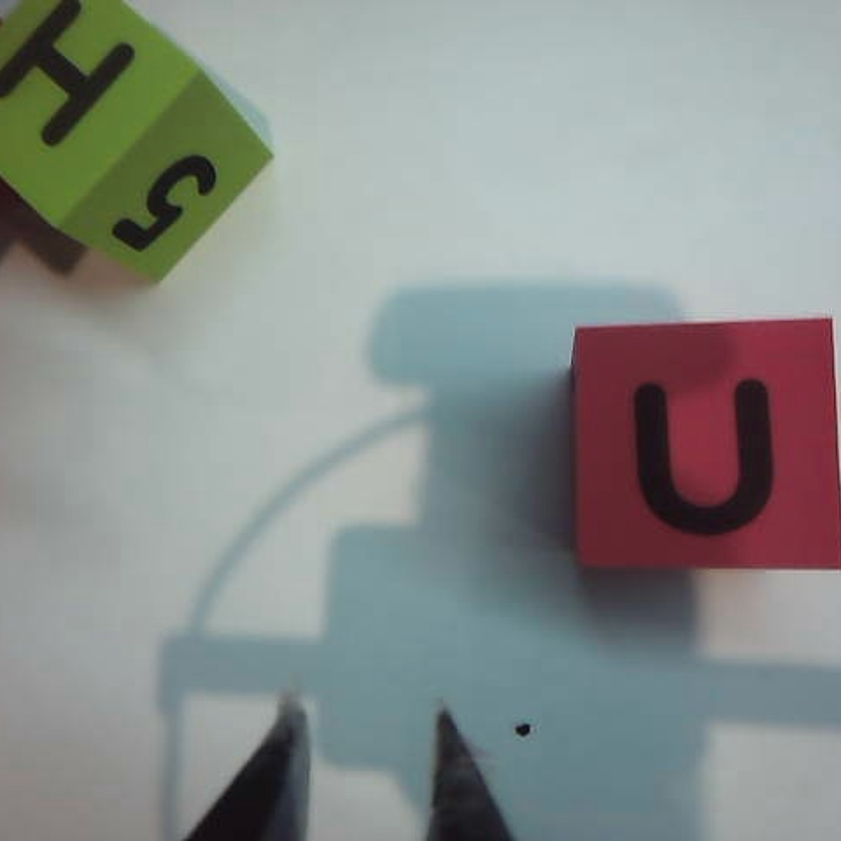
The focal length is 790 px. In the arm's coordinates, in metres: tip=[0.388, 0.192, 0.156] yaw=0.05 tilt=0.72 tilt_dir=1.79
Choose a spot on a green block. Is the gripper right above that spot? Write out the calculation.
Green block: at (76, 100)
Spot straight below the gripper: (474, 630)
Gap right in the image ≈ -0.090 m
Gap up in the image ≈ 0.125 m
Image right, in the arm's axes = (cos(yaw), sin(yaw)) = (cos(0.05), sin(0.05)) = (0.999, 0.050)
Image up, in the arm's axes = (-sin(yaw), cos(yaw)) = (-0.050, 0.999)
Move = gap right × image right + gap up × image up = -0.090 × (0.999, 0.050) + 0.125 × (-0.050, 0.999) = (-0.096, 0.120) m
New position = tip + move = (0.388, 0.192) + (-0.096, 0.120) = (0.292, 0.312) m
Distance to move = √((-0.096)² + 0.120²) = 0.154 m
Lined up (within 0.02 m)? 0.154 ≥ 0.02, so no
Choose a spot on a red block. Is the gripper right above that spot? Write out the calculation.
Red block: at (703, 421)
Spot straight below the gripper: (474, 630)
Gap right in the image ≈ 0.052 m
Gap up in the image ≈ 0.048 m
Image right, in the arm's axes = (cos(yaw), sin(yaw)) = (cos(0.05), sin(0.05)) = (0.999, 0.050)
Image up, in the arm's axes = (-sin(yaw), cos(yaw)) = (-0.050, 0.999)
Move = gap right × image right + gap up × image up = 0.052 × (0.999, 0.050) + 0.048 × (-0.050, 0.999) = (0.050, 0.051) m
New position = tip + move = (0.388, 0.192) + (0.050, 0.051) = (0.438, 0.243) m
Distance to move = √(0.050² + 0.051²) = 0.071 m
Lined up (within 0.02 m)? 0.071 ≥ 0.02, so no
